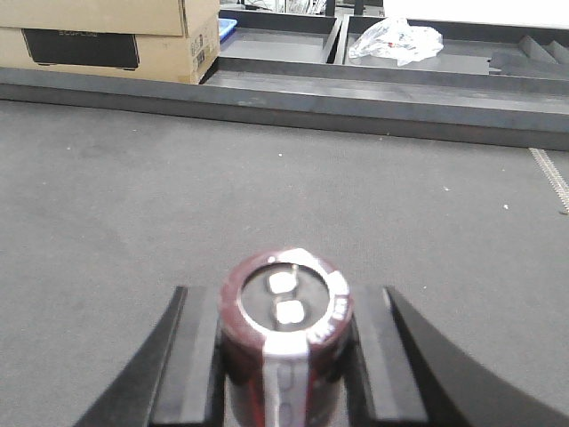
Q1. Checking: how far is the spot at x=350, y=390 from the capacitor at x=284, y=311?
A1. It comes to 2.1 centimeters.

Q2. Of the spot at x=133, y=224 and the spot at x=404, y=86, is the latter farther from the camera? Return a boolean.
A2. True

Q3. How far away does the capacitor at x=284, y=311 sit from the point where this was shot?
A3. Depth: 9.7 centimeters.

